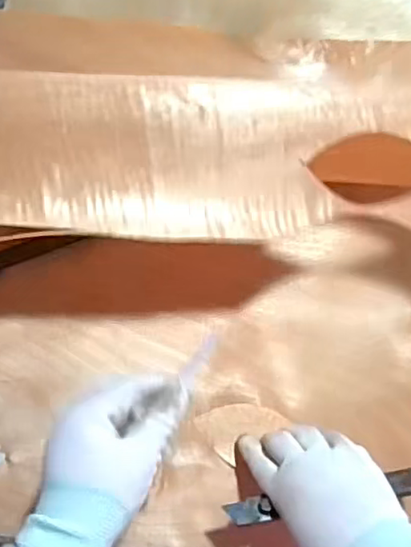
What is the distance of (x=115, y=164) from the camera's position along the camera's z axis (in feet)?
1.518

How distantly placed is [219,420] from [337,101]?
0.278m

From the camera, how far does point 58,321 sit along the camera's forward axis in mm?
554

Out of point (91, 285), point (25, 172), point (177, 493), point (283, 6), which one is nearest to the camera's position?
point (25, 172)

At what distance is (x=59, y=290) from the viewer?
57.3 centimetres

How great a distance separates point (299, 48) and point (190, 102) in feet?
0.764

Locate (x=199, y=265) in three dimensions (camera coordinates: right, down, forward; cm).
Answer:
(-0.6, -0.6, 60.6)

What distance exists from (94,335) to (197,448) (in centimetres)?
13.9

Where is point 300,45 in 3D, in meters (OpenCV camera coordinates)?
(0.096, -0.230, 0.645)

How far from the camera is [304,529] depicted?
0.414 metres

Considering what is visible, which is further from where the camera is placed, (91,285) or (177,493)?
(91,285)

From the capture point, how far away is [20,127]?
0.457m

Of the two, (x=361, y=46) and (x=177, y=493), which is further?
(x=361, y=46)

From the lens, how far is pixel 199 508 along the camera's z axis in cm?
50.9

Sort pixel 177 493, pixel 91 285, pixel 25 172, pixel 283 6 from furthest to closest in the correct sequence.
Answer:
pixel 283 6
pixel 91 285
pixel 177 493
pixel 25 172

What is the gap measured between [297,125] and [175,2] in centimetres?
28.4

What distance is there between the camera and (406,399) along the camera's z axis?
53.2cm

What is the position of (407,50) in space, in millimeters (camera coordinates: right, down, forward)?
(197, -215, 616)

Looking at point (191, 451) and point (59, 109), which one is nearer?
point (59, 109)

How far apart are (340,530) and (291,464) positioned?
60 mm

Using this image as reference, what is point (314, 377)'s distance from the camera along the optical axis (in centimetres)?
53.6

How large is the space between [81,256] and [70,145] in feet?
0.468

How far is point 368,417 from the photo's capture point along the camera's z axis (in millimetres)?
528
